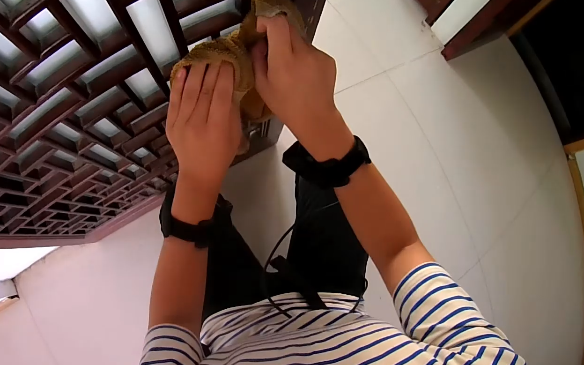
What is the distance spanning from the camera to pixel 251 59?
0.921 feet

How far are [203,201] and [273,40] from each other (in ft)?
0.64

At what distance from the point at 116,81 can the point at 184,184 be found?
142mm

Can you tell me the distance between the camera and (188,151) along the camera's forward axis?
11.65 inches

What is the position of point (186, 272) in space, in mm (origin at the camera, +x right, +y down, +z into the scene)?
(-129, 113, 328)

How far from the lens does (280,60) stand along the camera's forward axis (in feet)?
0.82

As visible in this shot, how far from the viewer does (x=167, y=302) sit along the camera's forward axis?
1.046 ft

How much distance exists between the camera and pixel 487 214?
96.4 cm

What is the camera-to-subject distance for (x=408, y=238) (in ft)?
1.15

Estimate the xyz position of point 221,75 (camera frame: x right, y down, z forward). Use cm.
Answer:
(-6.7, -10.8, 26.8)

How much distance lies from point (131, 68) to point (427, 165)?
95.7 cm

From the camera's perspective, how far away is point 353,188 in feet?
1.07

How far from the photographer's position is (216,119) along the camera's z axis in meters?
0.28

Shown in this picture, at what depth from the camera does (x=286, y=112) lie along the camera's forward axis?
0.955ft

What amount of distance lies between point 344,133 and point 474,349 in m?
0.26

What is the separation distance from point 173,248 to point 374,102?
2.813 ft

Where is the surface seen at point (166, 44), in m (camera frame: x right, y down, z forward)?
(-0.127, -0.149, 0.259)

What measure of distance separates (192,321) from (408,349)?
26.6 cm
